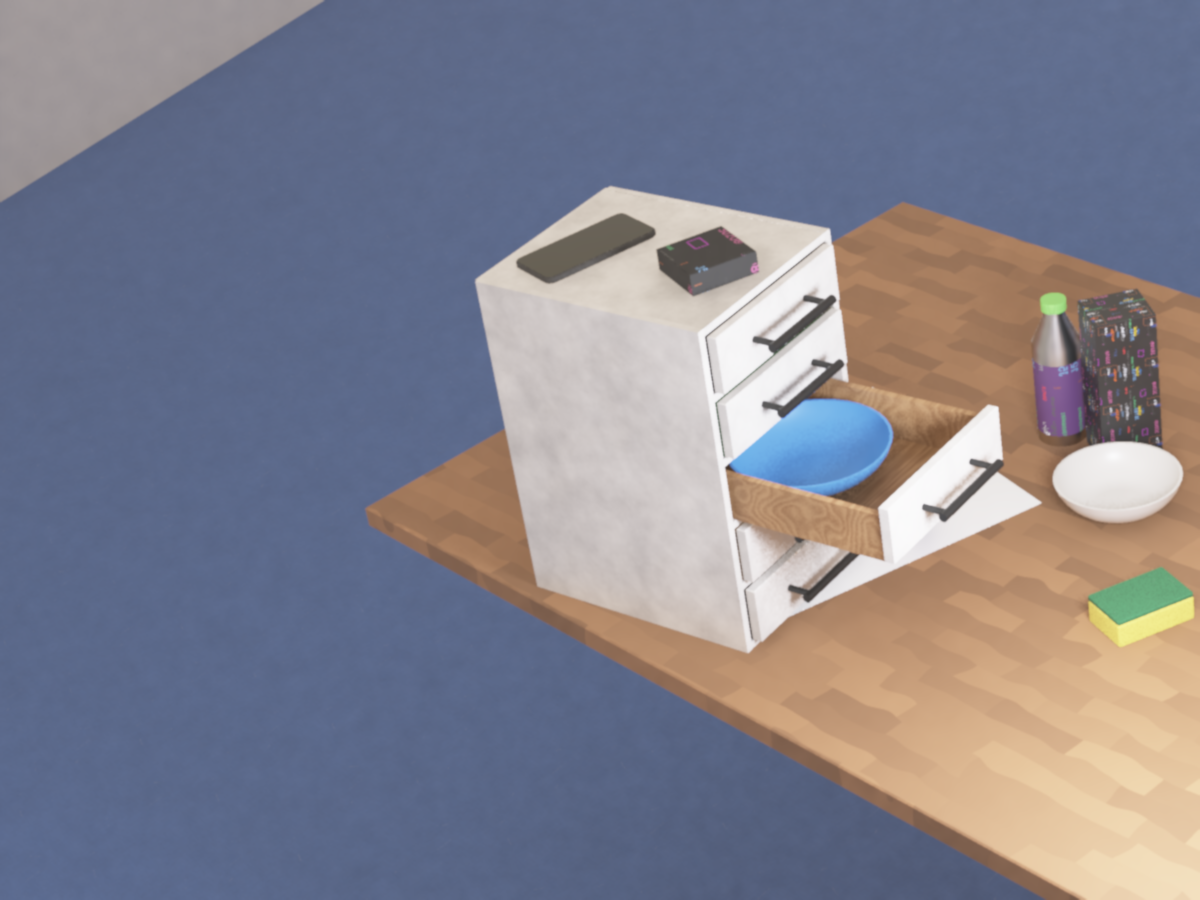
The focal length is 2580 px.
<question>Can you tell how far point (1188, 707) is from the camera? Roughly is fine. Answer in a sentence.</question>
<answer>The scene depth at point (1188, 707) is 2.7 meters.</answer>
<question>Along the viewing direction, how far away is the box at (707, 260)? Roughly is fine. Answer in a sentence.</question>
<answer>The box at (707, 260) is at a depth of 2.7 meters.</answer>
<question>I'm trying to tell which is farther from the camera, point (733, 203) or the bottle at (1058, 375). Answer in a sentence.</question>
<answer>Of point (733, 203) and the bottle at (1058, 375), the more distant from the viewpoint is point (733, 203).</answer>
<question>Which of the bowl at (1118, 481) and point (1017, 157) is the camera farther from? Answer in a sentence.</question>
<answer>Of the bowl at (1118, 481) and point (1017, 157), the camera is farther from point (1017, 157).</answer>
<question>Compute the depth of the phone at (585, 248) in camera coordinates. Roughly is fine. Answer in a sentence.</question>
<answer>Looking through the camera, the phone at (585, 248) is about 2.9 meters away.</answer>
<question>Work out how far point (524, 625) is from the camera's viewpoint. Roughly is fine. Answer in a sentence.</question>
<answer>The estimated depth of point (524, 625) from the camera is 4.5 meters.</answer>
